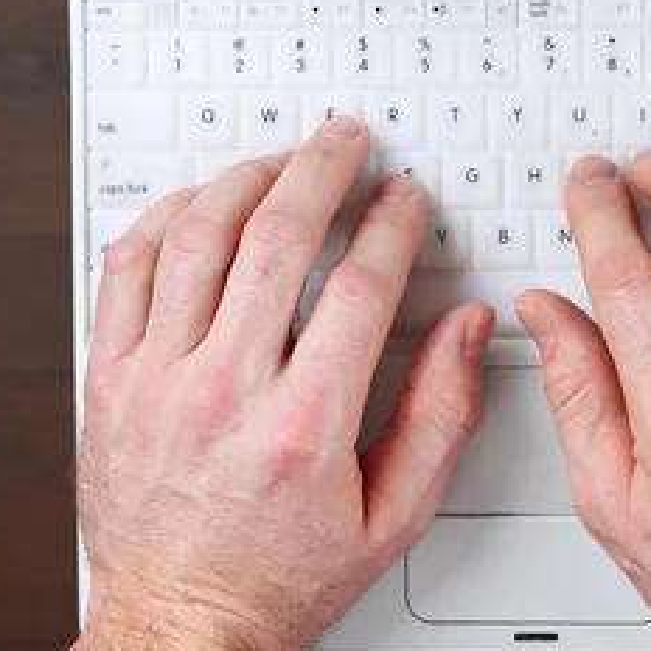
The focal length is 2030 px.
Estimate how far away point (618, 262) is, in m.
0.58
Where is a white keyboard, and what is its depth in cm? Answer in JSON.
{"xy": [548, 116], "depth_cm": 61.3}
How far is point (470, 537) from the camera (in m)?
0.62
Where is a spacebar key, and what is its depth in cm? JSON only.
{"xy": [481, 287], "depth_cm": 61.2}
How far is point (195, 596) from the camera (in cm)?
58.7
